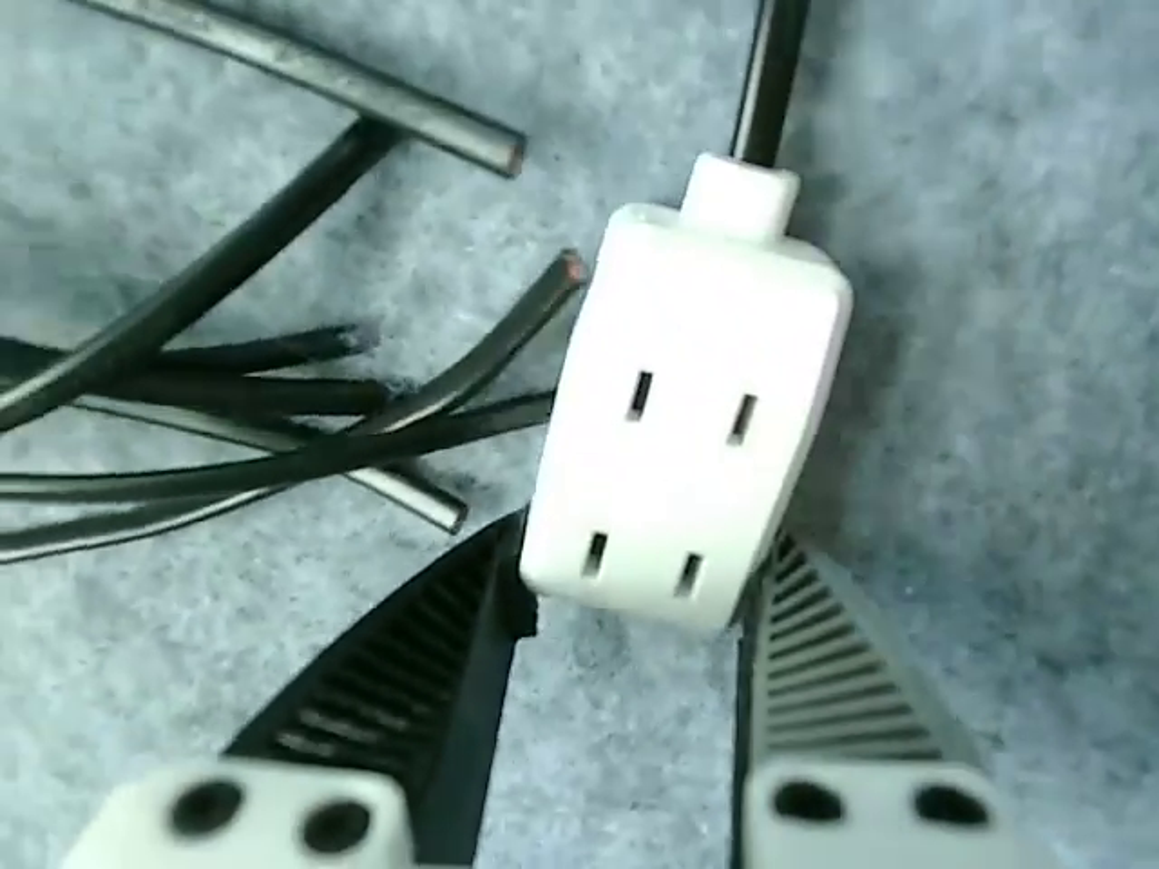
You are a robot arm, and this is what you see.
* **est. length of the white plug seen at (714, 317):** 5.8 centimetres.
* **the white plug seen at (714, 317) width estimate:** 3.0 centimetres.
